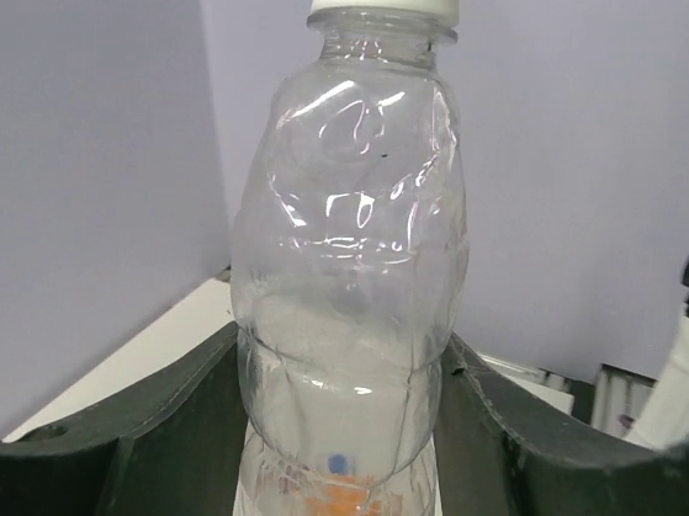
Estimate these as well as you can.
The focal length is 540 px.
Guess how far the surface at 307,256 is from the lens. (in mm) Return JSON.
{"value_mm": 100}

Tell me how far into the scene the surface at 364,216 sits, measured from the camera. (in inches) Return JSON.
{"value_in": 3.9}

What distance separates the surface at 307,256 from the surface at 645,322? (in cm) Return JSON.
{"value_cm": 82.4}

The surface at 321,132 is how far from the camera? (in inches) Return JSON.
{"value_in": 4.0}

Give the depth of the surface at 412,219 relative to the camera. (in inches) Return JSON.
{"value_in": 4.0}

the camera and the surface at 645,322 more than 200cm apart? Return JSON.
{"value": false}

